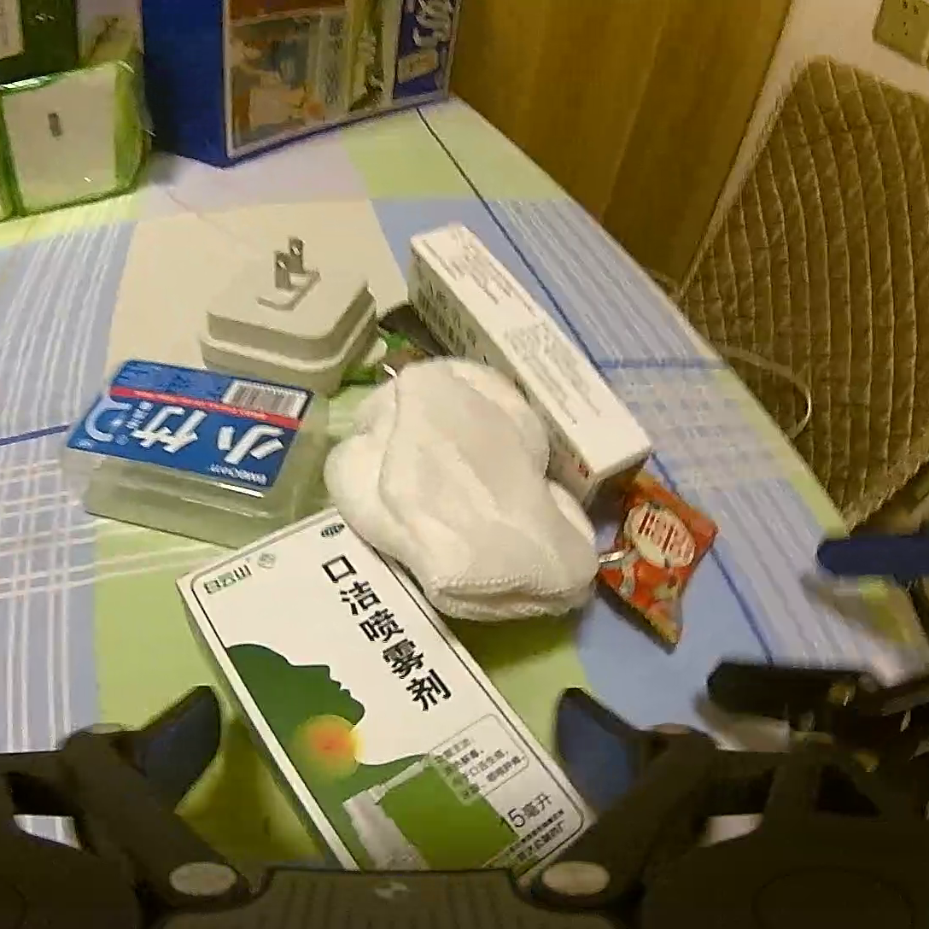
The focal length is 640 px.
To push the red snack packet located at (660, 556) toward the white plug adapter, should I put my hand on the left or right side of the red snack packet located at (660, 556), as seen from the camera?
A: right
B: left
A
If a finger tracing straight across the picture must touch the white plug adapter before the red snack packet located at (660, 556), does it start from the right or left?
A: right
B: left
B
